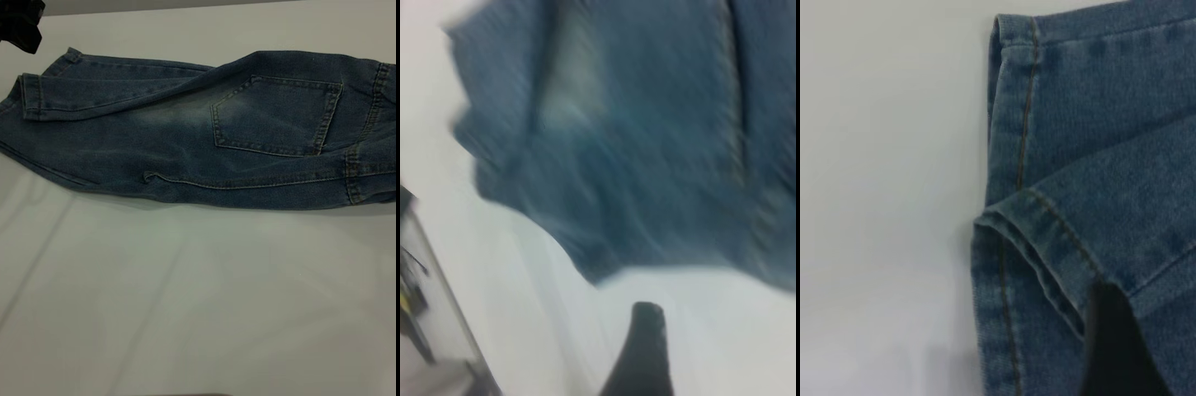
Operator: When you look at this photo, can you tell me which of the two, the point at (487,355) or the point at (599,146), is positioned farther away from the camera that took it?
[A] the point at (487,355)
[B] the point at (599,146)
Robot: A
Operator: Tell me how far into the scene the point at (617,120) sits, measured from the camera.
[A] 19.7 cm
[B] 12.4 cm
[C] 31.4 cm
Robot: C
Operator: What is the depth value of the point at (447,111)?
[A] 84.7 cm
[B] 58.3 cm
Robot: B
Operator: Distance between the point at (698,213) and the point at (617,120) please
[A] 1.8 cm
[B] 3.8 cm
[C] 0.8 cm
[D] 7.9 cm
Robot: D
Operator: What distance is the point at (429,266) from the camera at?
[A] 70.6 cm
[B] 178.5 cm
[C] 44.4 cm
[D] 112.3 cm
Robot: B
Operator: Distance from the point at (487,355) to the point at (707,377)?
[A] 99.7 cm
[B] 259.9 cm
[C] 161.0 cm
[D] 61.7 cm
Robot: D
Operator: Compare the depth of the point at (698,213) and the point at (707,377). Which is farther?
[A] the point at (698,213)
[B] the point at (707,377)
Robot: B
